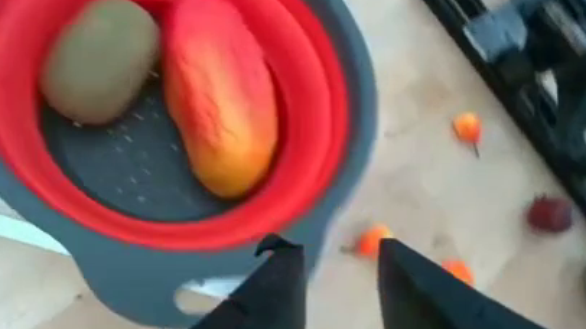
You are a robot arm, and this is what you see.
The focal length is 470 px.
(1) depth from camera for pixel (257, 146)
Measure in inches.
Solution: Somewhere near 9.8 inches.
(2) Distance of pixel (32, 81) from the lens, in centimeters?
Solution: Estimated at 23.3 centimeters.
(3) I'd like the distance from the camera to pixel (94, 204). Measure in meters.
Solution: Depth: 0.224 meters.
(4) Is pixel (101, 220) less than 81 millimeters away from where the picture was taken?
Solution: no
